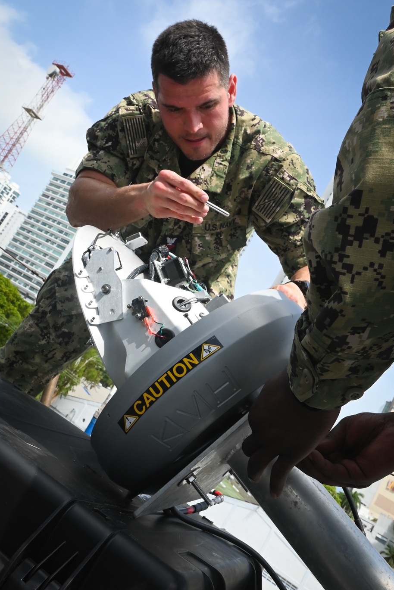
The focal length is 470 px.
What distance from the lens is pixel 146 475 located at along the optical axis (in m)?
1.27

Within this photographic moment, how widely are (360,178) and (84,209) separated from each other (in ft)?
5.35

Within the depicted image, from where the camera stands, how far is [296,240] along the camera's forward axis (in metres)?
2.28

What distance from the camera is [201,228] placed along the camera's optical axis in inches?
96.9

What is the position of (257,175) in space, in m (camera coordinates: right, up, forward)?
(0.31, 0.60, 2.37)

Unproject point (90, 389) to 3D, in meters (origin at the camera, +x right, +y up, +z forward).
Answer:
(-9.76, -8.68, 43.28)

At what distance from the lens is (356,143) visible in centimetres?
93

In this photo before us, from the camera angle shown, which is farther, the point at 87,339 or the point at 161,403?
the point at 87,339

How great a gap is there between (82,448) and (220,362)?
79 cm

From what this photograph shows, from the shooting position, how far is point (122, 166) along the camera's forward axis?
8.15 feet

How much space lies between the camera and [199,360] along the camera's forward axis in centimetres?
123

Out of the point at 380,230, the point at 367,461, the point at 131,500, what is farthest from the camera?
the point at 131,500

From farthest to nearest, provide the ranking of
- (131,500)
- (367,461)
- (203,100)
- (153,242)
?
(153,242) > (203,100) > (131,500) > (367,461)

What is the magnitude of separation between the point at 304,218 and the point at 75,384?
98.7 ft

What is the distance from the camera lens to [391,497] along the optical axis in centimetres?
5613

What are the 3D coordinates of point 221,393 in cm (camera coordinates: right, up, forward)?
(6, -25, 123)

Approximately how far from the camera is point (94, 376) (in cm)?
3879

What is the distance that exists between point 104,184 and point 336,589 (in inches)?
76.2

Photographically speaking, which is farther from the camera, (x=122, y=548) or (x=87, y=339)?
(x=87, y=339)

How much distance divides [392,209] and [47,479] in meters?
0.89

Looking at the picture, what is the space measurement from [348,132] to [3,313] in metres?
30.6

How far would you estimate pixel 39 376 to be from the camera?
99.5 inches

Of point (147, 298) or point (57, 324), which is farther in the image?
point (57, 324)
